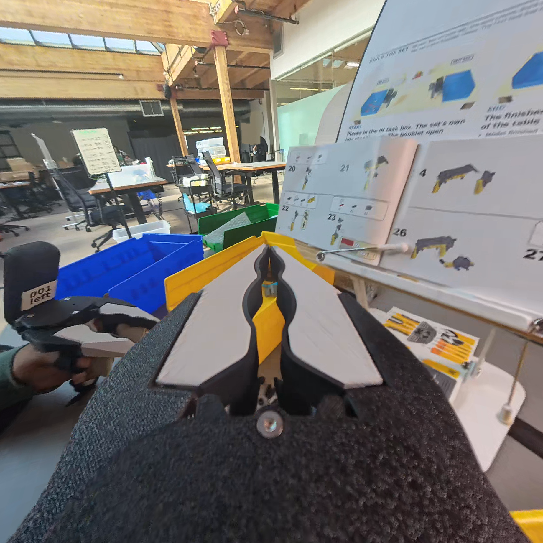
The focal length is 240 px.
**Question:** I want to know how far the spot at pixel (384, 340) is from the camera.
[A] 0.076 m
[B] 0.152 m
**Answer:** A

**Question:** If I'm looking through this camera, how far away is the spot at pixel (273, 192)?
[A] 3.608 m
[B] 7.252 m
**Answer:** A

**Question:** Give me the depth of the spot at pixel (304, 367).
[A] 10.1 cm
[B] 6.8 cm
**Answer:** B

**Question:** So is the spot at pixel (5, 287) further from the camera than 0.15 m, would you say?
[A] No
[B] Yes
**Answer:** B

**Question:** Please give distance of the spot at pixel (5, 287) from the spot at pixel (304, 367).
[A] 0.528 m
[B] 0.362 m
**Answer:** B

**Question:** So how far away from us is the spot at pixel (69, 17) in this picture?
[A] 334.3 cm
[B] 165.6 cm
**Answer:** A

